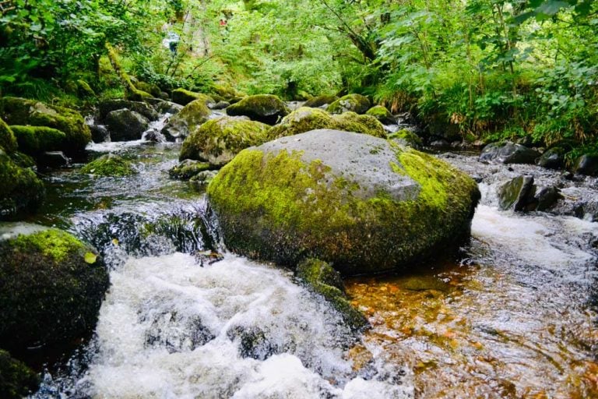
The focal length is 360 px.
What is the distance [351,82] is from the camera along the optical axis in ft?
59.9

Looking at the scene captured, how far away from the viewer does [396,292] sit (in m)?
3.50

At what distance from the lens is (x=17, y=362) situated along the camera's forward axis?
90.7 inches

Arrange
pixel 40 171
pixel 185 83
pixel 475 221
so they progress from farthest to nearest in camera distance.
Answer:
pixel 185 83 → pixel 40 171 → pixel 475 221

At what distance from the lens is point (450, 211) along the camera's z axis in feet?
13.4

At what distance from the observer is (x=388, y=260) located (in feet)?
12.4

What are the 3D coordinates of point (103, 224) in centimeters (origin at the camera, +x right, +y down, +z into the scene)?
(-232, 30, 432)

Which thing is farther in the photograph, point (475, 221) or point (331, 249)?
point (475, 221)

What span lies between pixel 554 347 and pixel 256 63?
24422 millimetres

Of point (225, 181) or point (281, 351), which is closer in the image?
point (281, 351)

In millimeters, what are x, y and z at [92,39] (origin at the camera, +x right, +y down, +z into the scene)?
(-4454, -3448, 7840)

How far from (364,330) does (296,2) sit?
50.9 ft

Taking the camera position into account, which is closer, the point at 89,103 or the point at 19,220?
the point at 19,220

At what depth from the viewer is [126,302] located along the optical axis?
3.30 m

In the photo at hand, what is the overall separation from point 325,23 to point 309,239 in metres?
13.4

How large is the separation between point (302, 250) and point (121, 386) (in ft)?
6.37

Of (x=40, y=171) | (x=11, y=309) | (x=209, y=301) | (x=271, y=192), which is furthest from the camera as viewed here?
(x=40, y=171)

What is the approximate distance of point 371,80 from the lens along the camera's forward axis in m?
17.4

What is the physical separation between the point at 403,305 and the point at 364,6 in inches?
565

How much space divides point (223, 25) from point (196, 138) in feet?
62.8

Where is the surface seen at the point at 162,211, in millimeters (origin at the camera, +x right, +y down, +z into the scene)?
(-1809, 160, 4816)

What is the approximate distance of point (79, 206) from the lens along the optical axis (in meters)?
4.78

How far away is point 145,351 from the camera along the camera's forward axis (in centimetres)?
286
